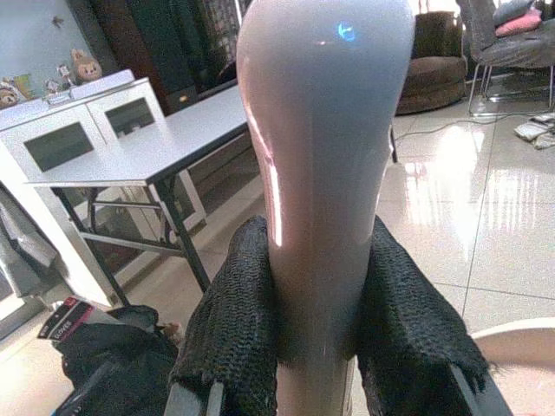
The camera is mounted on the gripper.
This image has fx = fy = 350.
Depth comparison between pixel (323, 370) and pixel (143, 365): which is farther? pixel (143, 365)
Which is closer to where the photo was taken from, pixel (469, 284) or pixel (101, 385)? pixel (101, 385)
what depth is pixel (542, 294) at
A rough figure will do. 998mm
